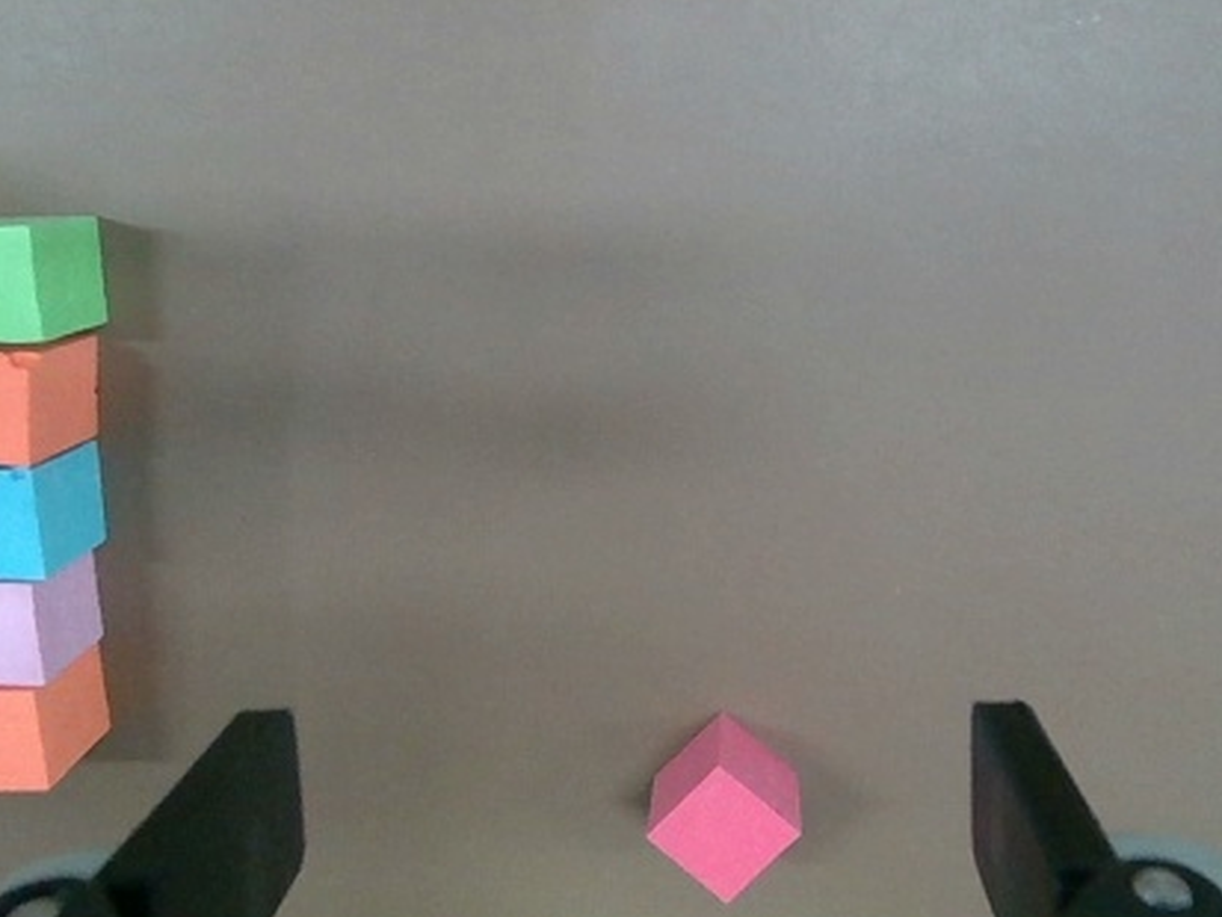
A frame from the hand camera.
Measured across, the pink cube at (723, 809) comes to 78 millimeters.
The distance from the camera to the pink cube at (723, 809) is 607 millimeters.
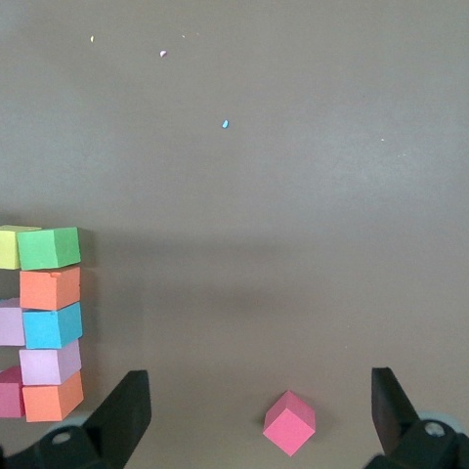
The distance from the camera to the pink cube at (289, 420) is 588 millimeters.
